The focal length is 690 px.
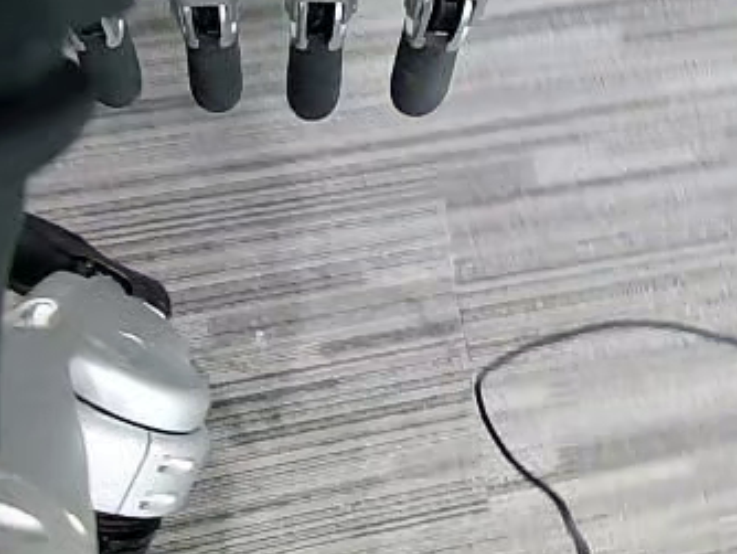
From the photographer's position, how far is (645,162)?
0.672 meters

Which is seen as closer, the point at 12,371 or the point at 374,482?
the point at 12,371

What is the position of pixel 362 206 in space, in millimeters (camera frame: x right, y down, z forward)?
(-6, -61, 607)

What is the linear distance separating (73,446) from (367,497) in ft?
1.330

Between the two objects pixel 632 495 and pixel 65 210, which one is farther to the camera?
pixel 632 495

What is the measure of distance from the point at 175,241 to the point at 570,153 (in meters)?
0.360

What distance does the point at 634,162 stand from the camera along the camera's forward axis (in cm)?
66.9

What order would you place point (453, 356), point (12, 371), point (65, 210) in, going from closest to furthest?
1. point (12, 371)
2. point (65, 210)
3. point (453, 356)

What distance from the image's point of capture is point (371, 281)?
0.611 metres

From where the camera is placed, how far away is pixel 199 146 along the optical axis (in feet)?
1.849

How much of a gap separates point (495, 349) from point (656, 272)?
0.545ft

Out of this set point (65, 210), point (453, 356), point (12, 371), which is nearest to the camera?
point (12, 371)

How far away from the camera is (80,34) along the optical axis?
114mm

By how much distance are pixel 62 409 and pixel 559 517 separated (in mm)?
521

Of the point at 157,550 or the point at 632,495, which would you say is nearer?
the point at 157,550

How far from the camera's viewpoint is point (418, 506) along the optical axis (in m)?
0.629

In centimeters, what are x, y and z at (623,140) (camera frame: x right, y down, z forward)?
(22.5, -12.3, 66.5)

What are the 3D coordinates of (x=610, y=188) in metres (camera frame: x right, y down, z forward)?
(0.213, -0.080, 0.664)

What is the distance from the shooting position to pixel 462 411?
0.636 meters

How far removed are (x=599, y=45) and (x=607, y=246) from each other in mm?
179

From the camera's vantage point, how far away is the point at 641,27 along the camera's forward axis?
2.179ft

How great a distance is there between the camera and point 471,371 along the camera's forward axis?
638 mm

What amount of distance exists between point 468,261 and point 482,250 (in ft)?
0.051
